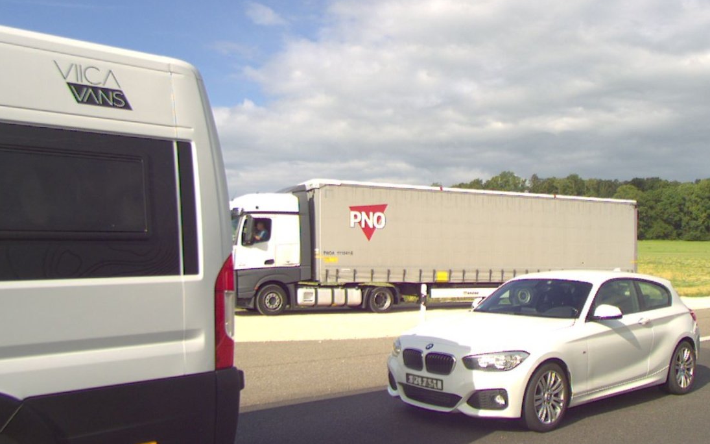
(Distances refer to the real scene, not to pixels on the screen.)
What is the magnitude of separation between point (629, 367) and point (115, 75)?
18.3ft

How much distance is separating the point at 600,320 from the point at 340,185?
575 inches

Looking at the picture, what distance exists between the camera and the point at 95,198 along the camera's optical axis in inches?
123

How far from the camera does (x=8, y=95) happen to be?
2.91 m

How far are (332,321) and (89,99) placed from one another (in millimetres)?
14316

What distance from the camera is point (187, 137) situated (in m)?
3.39

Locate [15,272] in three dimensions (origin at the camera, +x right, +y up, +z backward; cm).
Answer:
(-142, -21, -277)

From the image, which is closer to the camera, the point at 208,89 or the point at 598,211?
the point at 208,89

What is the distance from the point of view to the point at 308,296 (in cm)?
2005

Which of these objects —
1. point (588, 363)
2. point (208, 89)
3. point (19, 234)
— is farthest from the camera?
point (588, 363)

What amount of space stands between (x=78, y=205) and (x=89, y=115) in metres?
0.41

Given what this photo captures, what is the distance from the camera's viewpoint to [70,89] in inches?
121

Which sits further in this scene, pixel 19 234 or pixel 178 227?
pixel 178 227

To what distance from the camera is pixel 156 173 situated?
10.7ft

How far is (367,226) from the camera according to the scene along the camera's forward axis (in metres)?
20.8

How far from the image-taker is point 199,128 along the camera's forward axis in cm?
343

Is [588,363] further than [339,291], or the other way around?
[339,291]

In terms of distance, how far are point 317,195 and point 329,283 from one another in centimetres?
338

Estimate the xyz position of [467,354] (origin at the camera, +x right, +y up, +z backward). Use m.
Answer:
(1.00, -1.13, -5.63)

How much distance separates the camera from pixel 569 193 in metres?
24.1

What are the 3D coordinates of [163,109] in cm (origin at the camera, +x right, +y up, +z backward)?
(-96, 54, -333)

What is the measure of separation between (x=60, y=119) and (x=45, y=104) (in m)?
0.09

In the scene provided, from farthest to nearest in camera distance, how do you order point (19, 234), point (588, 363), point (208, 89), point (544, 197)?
point (544, 197), point (588, 363), point (208, 89), point (19, 234)
